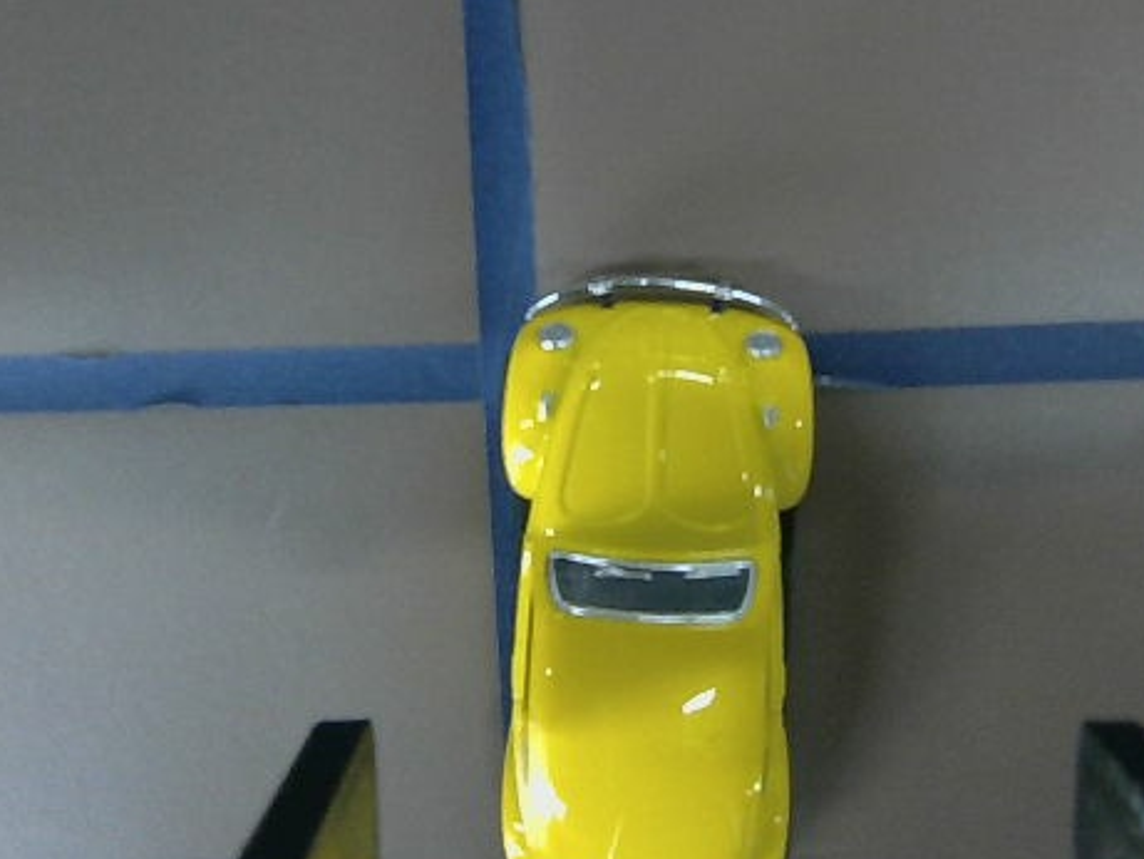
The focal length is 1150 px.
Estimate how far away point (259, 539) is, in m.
0.20
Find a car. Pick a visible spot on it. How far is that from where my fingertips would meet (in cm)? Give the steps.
Where the fingertips would meet: pixel (718, 746), depth ≈ 16.0 cm
Car: pixel (646, 681), depth ≈ 15.7 cm
Ahead = object depth - fingertip depth = 15.7 - 16.0 = -0.3 cm
Right of the fingertips ≈ -1.0 cm
Down from the fingertips ≈ -1.0 cm
Straight-line distance = √(ahead² + right² + down²) = √((-0.3)² + (-1.0)² + (-1.0)²) = 1.4 cm
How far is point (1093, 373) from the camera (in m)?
0.19
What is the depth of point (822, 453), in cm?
19.5
